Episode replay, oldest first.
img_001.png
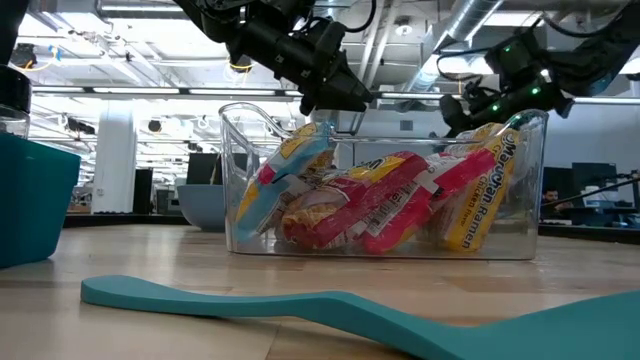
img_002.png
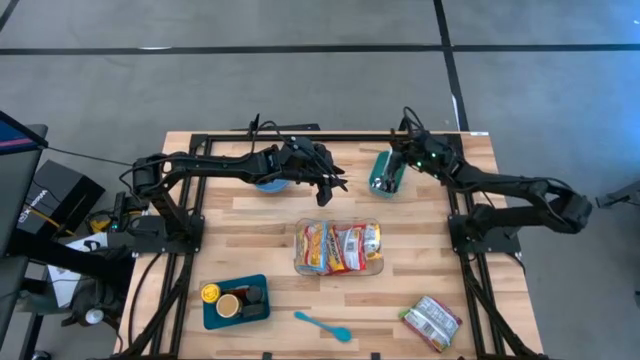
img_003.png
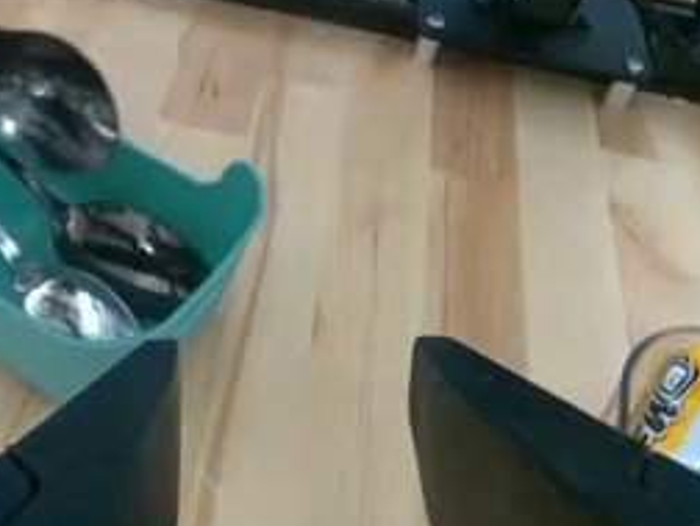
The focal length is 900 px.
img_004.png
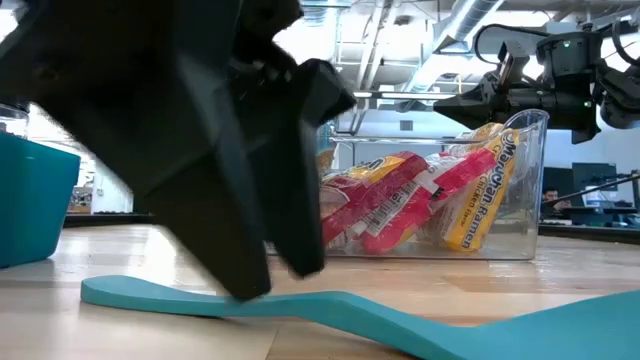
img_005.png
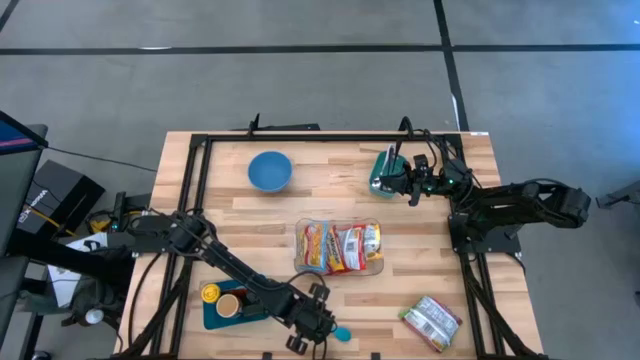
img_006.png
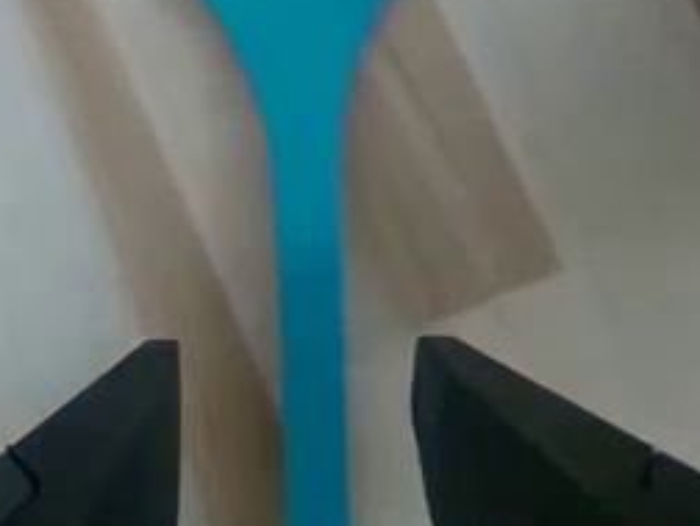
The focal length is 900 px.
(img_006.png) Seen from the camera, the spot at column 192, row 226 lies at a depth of 12.4 centimeters.
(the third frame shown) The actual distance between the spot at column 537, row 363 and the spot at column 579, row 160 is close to 13.2 centimeters.
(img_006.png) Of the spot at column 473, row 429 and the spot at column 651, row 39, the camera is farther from the spot at column 651, row 39.
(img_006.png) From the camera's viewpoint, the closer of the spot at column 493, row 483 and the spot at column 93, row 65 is the spot at column 493, row 483.
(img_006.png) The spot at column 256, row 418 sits 12.3 centimeters from the camera.
